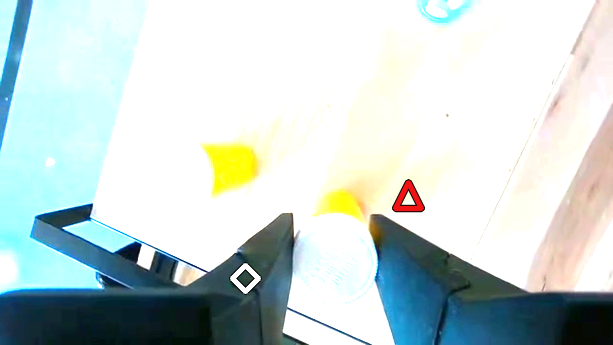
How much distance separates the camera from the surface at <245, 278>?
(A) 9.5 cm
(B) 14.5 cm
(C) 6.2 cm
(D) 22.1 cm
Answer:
(C)
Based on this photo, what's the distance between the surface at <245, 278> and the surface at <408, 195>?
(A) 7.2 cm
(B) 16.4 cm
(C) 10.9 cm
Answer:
(C)
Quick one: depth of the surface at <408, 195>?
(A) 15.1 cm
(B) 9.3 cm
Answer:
(A)
